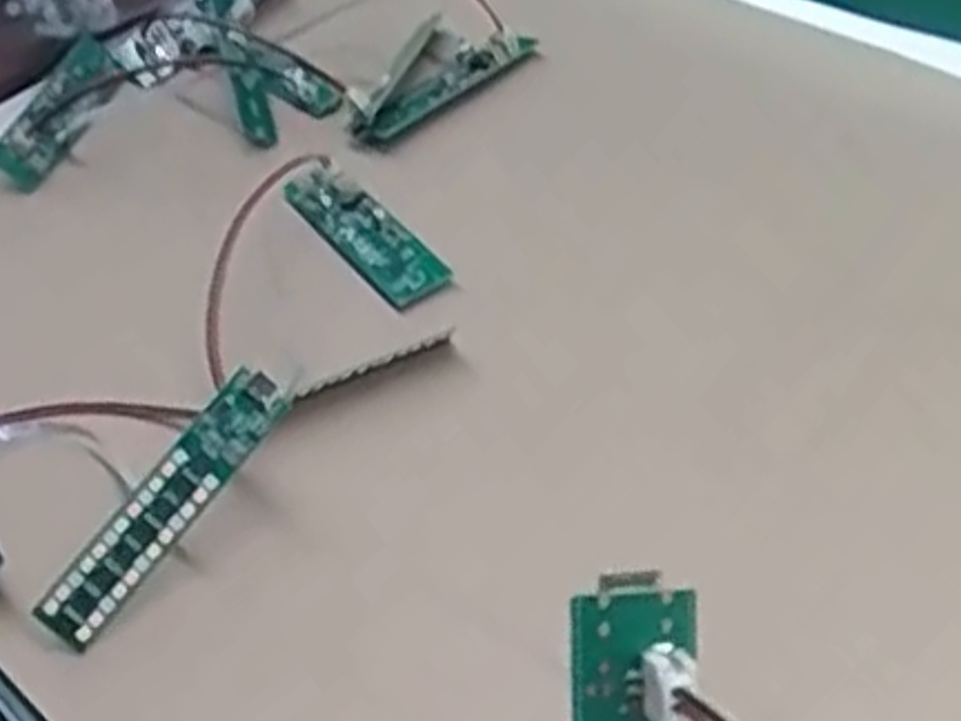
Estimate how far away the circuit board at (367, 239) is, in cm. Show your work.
Opposite edges: (303, 173), (430, 297)
Real size ~ 6.0 cm
Size in pixels = sqrt((430 - 303)**2 + (297 - 173)**2) = 177 px
Focal length ~ 1340 px
Depth = focal length * real size / size in pixels = 1340 * 6.0 / 177 = 45.4 cm
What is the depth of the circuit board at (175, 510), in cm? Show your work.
Opposite edges: (272, 379), (56, 633)
Real size ~ 8.8 cm
Size in pixels = sqrt((272 - 56)**2 + (633 - 379)**2) = 333 px
Depth = focal length * real size / size in pixels = 1340 * 8.8 / 333 = 35.4 cm
